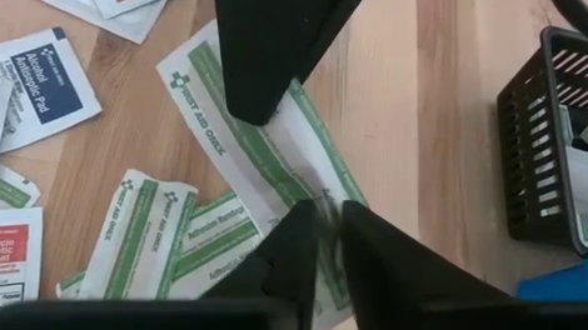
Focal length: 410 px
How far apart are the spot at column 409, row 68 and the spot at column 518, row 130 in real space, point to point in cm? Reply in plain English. 6.8 cm or so.
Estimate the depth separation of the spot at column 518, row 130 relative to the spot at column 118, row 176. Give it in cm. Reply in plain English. It's 3.5 cm farther away.
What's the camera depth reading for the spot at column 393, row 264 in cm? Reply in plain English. Maybe 7.2 cm.
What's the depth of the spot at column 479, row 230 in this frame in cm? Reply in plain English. Around 22.1 cm.
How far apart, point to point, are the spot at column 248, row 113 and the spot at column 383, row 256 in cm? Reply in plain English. Estimated: 5.2 cm.
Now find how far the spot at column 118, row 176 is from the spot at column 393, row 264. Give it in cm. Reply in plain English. Just about 14.6 cm.
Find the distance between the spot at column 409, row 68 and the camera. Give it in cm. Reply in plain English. The spot at column 409, row 68 sits about 23.8 cm away.
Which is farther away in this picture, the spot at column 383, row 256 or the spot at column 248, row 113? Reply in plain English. The spot at column 248, row 113 is more distant.
